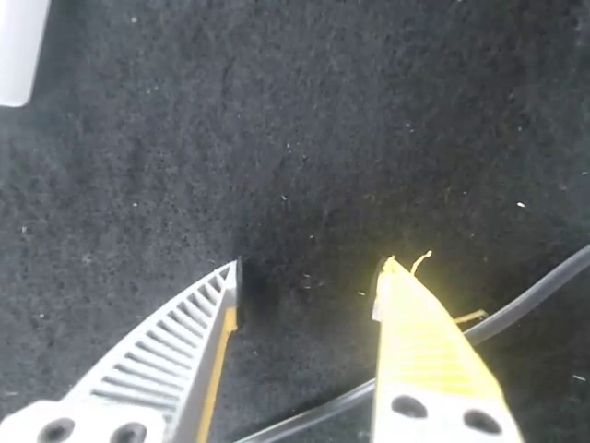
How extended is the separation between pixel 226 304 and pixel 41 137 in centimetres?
7.1

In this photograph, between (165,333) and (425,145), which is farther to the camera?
(425,145)

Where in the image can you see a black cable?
[530, 296]

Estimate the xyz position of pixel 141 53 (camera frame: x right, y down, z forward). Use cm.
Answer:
(-3.8, -4.3, 11.3)

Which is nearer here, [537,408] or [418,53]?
[418,53]

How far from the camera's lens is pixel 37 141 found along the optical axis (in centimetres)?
11.7

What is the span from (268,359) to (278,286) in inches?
0.94

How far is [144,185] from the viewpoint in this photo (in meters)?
0.119

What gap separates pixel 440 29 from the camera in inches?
4.36

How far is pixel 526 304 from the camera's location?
126mm

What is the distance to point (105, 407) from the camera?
0.218 ft

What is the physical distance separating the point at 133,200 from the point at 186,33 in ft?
0.158

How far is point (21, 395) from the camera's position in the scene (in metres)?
0.133

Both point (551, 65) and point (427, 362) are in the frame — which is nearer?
point (427, 362)

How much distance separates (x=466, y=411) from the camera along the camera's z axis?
7.2cm

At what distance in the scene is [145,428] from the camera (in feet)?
0.208

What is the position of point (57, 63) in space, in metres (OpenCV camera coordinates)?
(-0.061, -0.041, 0.113)

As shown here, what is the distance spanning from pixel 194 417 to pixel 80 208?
0.241ft
